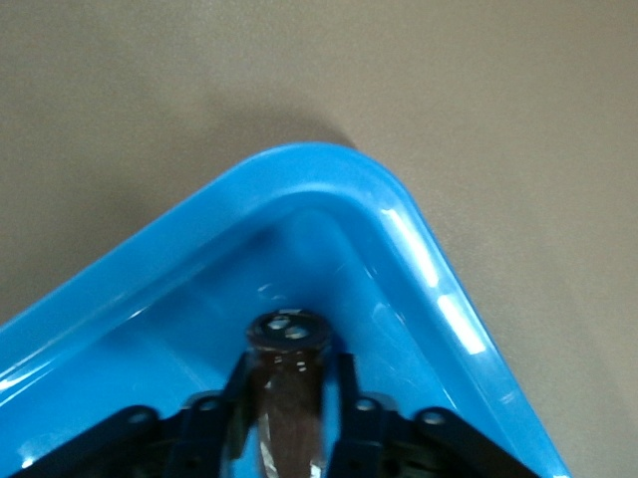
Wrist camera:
- Given the dark capacitor at pixel 287,404 and the blue tray at pixel 329,189, return the one farther from the camera.
- The dark capacitor.
- Given pixel 79,339 and pixel 583,209, return the one farther from the camera.
- Pixel 583,209.
- Given pixel 288,402 and pixel 567,368, return the one farther from the camera.
- Pixel 567,368.
- Given pixel 591,207 and pixel 197,214, return the one farther from the camera.
- Pixel 591,207.
